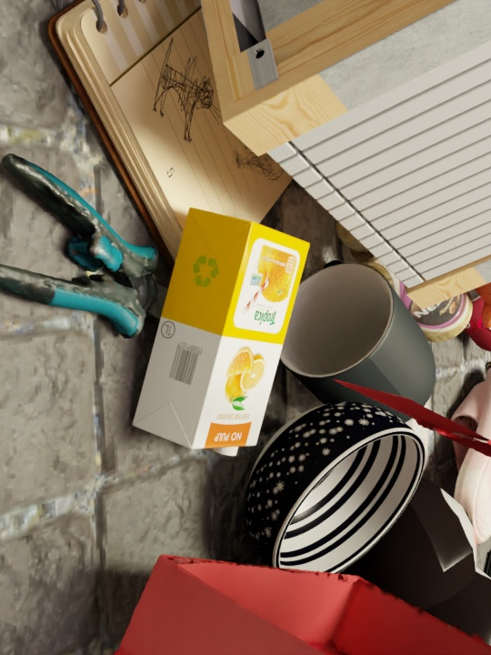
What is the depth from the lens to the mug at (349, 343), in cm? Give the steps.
Edges: (280, 356), (434, 356)
Real span parallel to the image plane: about 10.5 cm
Span in the image = 434 - 280 = 154 px
Focal length: about 830 px
Depth = focal length * real span / span in the image = 830 * 10.5 / 154 = 56.6 cm
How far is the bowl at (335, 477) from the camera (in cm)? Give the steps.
Edges: (246, 485), (419, 485)
Real span parallel to the image plane: about 10.8 cm
Span in the image = 419 - 246 = 173 px
Depth = focal length * real span / span in the image = 830 * 10.8 / 173 = 51.8 cm
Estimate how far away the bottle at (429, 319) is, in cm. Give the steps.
Edges: (336, 232), (472, 308)
Real span parallel to the image plane: about 12.2 cm
Span in the image = sqrt((472 - 336)^2 + (308 - 232)^2) = 156 px
Depth = focal length * real span / span in the image = 830 * 12.2 / 156 = 64.9 cm
